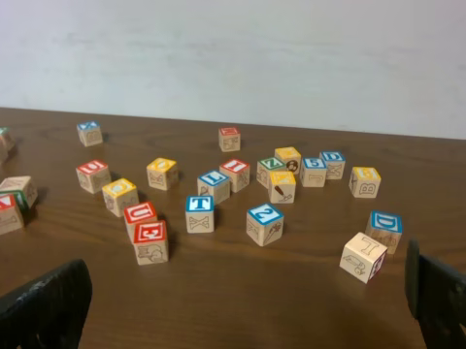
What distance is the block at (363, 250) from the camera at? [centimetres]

Somewhere near 29.8 centimetres.

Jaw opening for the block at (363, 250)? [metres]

0.040 metres wide.

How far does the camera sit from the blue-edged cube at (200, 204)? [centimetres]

Looks like 34.8 centimetres.

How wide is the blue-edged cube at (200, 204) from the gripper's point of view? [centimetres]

Somewhere near 3.0 centimetres.

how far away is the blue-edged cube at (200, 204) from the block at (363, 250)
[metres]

Just about 0.174 metres.

